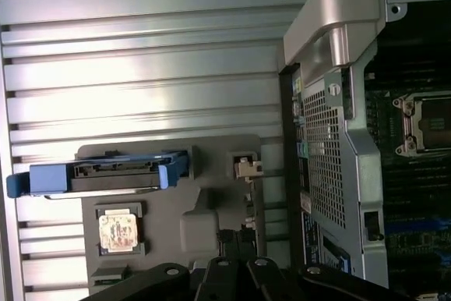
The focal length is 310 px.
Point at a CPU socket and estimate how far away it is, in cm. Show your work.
Pixel: (437, 118)
Opposite edges: (431, 92), (435, 153)
Apparent size = √((435 − 431)² + (153 − 92)²) = 61 px
Real size ≈ 7.1 cm
Depth = focal length × real size ÷ apparent size = 310 × 7.1 ÷ 61 = 36.1 cm
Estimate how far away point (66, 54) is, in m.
0.37
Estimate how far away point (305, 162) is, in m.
0.33
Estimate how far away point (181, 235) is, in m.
0.23
